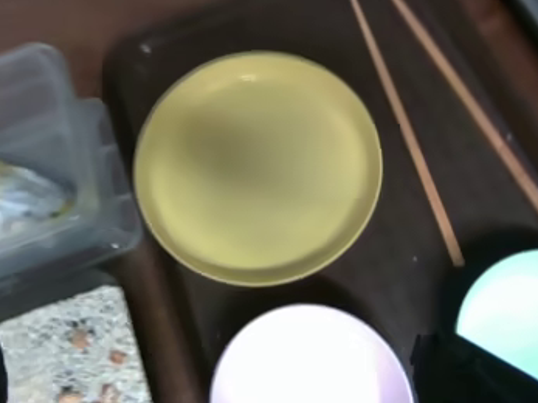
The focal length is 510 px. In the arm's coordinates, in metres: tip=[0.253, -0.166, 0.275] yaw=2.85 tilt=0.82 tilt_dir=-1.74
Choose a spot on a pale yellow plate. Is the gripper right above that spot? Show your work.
Pale yellow plate: at (258, 163)
Spot straight below the gripper: (249, 366)
Error right in the image ≈ 0.009 m
Error up in the image ≈ 0.150 m
Image right, in the arm's axes = (cos(yaw), sin(yaw)) = (cos(2.85), sin(2.85)) = (-0.958, 0.287)
Image up, in the arm's axes = (-sin(yaw), cos(yaw)) = (-0.287, -0.958)
Move = error right × image right + error up × image up = 0.009 × (-0.958, 0.287) + 0.150 × (-0.287, -0.958) = (-0.052, -0.141) m
Goal = tip + move = (0.253, -0.166) + (-0.052, -0.141) = (0.201, -0.307) m
Length of the move = √((-0.052)² + (-0.141)²) = 0.150 m
Lined up (within 0.02 m)? 0.150 ≥ 0.02, so no
